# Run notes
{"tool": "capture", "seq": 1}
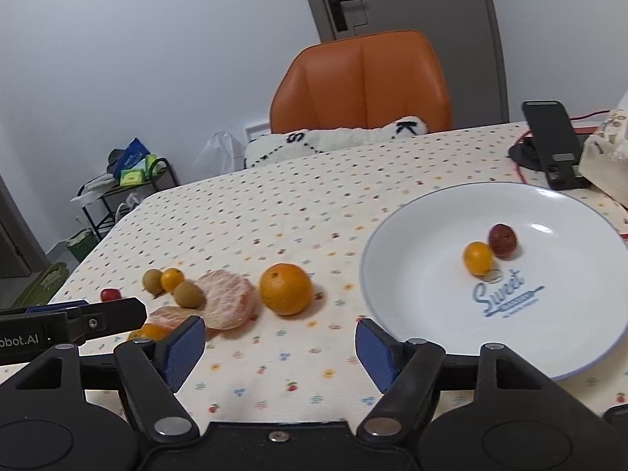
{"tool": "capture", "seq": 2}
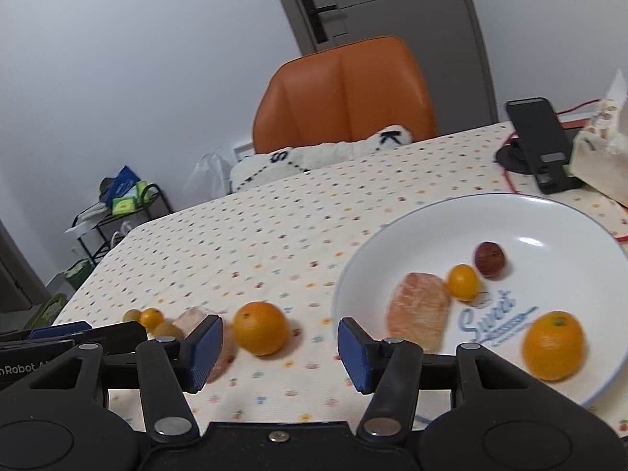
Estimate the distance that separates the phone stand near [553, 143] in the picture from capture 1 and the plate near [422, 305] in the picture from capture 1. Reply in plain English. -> The distance of the phone stand near [553, 143] in the picture from capture 1 from the plate near [422, 305] in the picture from capture 1 is about 26.8 cm.
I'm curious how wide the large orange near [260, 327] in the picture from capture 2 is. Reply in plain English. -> The real width of the large orange near [260, 327] in the picture from capture 2 is roughly 4.4 cm.
